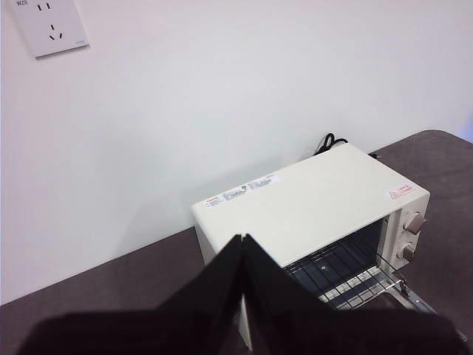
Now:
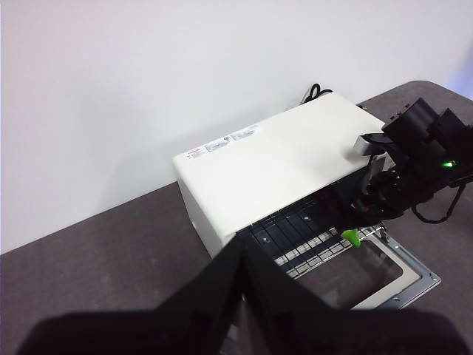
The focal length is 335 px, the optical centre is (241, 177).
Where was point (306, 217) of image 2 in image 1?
[323, 267]
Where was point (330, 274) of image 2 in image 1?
hidden
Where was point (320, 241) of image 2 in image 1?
[338, 293]
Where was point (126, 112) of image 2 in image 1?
[149, 161]
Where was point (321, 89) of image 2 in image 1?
[335, 138]
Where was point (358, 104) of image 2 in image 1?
[370, 153]
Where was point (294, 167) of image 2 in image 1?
[311, 217]
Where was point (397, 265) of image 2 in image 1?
hidden
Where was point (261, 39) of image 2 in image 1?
[277, 94]
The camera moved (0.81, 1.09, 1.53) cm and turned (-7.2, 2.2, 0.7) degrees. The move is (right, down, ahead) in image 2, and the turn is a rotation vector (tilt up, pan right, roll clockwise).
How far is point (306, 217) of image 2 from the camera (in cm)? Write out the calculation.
In image 1: (323, 267)
Lens distortion: small
With the camera's turn undone = (323, 267) rotated by (7.2, -2.2, -0.7) degrees = (308, 222)
Parallax in y = 222 - 217 = 5 px, too small to triangulate
Depth by eye ≈ 66.4 cm
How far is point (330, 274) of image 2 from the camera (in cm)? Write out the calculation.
In image 1: hidden, so can't triangulate
Depth by eye ≈ 61.9 cm
